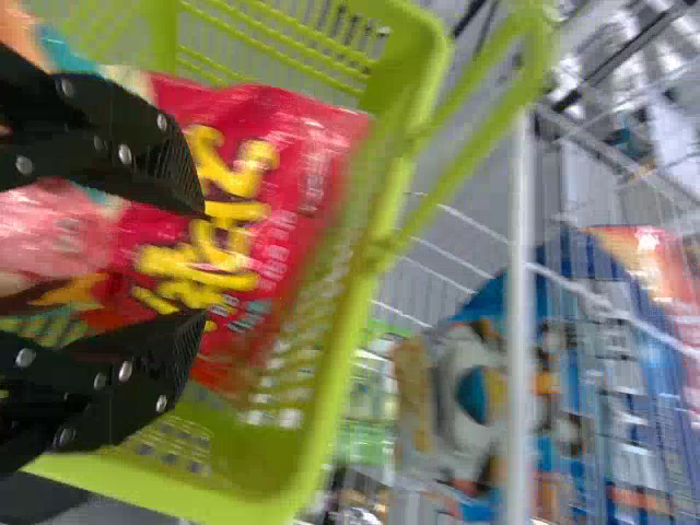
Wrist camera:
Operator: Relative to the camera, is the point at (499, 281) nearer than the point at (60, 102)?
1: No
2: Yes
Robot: 1
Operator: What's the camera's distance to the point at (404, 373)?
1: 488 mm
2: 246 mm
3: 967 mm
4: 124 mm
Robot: 1
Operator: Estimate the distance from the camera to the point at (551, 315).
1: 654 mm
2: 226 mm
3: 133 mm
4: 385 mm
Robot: 4
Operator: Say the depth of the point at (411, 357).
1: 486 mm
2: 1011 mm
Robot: 1
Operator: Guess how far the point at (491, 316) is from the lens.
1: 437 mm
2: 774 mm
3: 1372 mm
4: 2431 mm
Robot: 1
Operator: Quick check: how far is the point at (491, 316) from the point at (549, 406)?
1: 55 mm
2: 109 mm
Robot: 2
